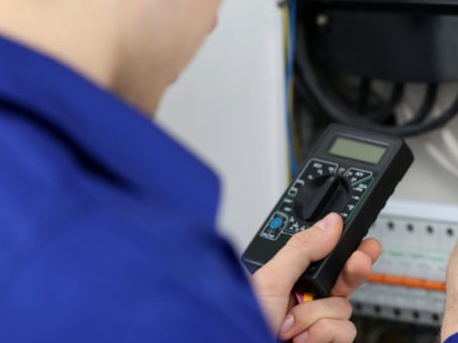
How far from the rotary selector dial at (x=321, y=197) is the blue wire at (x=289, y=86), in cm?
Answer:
roughly 24.0 centimeters
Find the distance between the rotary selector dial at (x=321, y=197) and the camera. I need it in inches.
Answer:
45.4 inches, roughly.
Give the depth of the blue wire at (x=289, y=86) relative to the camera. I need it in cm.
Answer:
The depth is 137.5 centimeters.
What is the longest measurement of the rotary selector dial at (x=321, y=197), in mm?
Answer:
43 millimeters, roughly.
